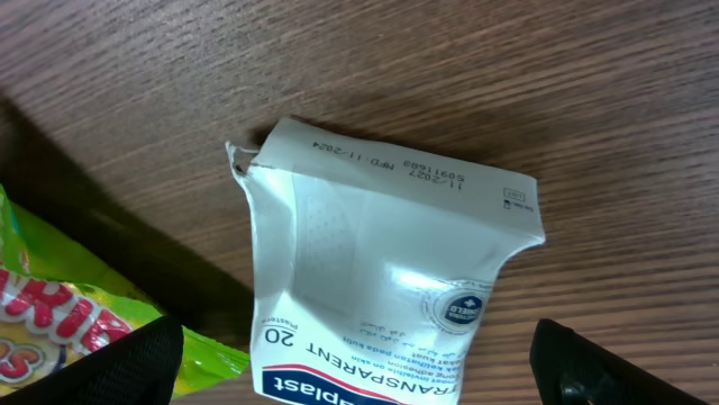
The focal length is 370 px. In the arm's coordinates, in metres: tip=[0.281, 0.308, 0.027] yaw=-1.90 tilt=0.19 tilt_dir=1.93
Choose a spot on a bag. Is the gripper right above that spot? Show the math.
Bag: at (393, 224)
Where the gripper would land: (363, 295)
Offset right in the picture ≈ 0.007 m
Offset up in the picture ≈ 0.026 m
Picture right, in the arm's axes = (cos(yaw), sin(yaw)) = (cos(-1.90), sin(-1.90)) = (-0.323, -0.946)
Picture up, in the arm's axes = (-sin(yaw), cos(yaw)) = (0.946, -0.323)
Move = offset right × picture right + offset up × picture up = 0.007 × (-0.323, -0.946) + 0.026 × (0.946, -0.323) = (0.022, -0.015) m
New position = tip + move = (0.281, 0.308) + (0.022, -0.015) = (0.303, 0.293) m
Distance to move = √(0.022² + (-0.015)²) = 0.027 m
Lined up (within 0.02 m)? 0.027 ≥ 0.02, so no
